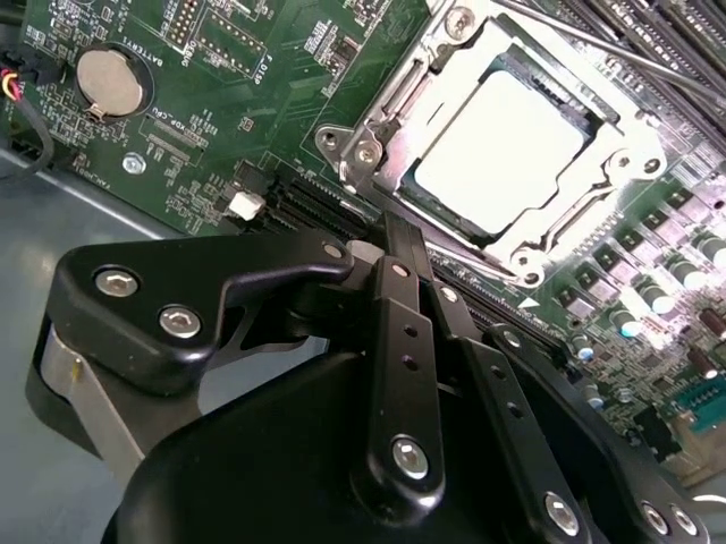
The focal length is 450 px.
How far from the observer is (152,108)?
5.81 inches

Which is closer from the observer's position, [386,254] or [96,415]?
[96,415]

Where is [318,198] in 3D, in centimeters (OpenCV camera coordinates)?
(-1.5, -2.5, 15.8)

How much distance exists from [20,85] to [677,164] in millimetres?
210

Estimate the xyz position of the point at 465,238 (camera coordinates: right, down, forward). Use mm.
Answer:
(38, -11, 163)

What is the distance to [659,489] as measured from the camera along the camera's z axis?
8.3 centimetres

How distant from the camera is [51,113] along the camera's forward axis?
150 mm

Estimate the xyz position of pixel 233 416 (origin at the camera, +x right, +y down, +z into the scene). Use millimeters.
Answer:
(-18, 21, 65)

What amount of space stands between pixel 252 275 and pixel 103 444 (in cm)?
3.8

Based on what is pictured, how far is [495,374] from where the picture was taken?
93mm

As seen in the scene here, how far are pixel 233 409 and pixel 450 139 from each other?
107 mm

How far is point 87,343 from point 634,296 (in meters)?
0.187

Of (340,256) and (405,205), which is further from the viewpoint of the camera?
(405,205)

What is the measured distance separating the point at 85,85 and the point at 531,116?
0.453ft

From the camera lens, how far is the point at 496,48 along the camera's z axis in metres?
0.128

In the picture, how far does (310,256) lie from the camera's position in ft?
0.347

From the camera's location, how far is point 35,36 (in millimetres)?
137

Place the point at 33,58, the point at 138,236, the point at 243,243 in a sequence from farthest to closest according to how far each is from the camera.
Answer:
the point at 138,236, the point at 33,58, the point at 243,243

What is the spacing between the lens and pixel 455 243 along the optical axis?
164 mm

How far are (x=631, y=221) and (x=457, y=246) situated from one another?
63 millimetres

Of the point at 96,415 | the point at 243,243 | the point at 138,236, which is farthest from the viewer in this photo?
the point at 138,236

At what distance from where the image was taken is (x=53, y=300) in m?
0.070

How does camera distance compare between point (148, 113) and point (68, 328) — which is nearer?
point (68, 328)
